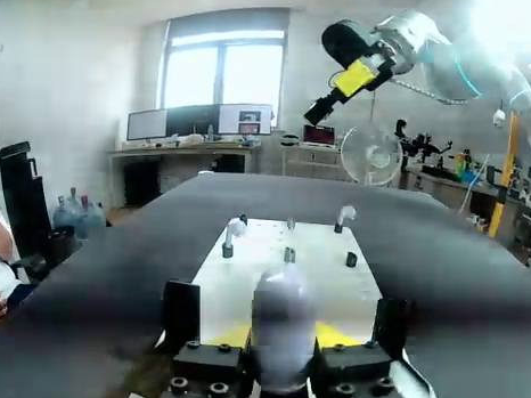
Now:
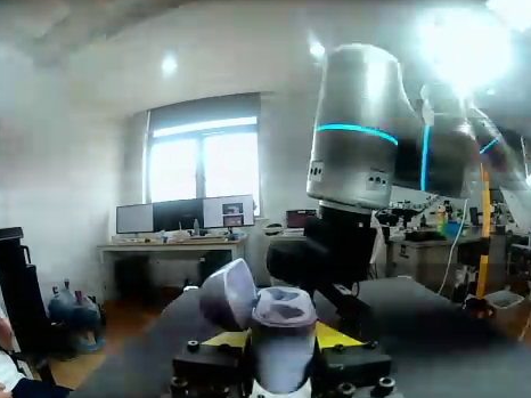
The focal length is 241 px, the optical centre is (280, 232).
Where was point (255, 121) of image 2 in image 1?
[282, 35]
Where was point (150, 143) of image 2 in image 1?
[169, 51]
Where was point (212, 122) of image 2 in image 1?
[236, 32]
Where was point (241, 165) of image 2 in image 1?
[262, 76]
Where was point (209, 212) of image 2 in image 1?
[225, 118]
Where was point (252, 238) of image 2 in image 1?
[266, 146]
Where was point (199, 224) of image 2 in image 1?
[214, 129]
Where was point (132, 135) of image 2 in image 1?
[150, 43]
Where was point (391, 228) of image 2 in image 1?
[409, 158]
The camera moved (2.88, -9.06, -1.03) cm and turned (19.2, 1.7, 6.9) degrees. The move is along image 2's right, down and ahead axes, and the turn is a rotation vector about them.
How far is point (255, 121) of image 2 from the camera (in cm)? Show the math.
In image 1: (282, 35)
Lens distortion: too large to triangulate
Depth ~ 278.5 cm
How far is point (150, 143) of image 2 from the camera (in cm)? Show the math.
In image 1: (169, 51)
Lens distortion: too large to triangulate
Depth ~ 288.6 cm
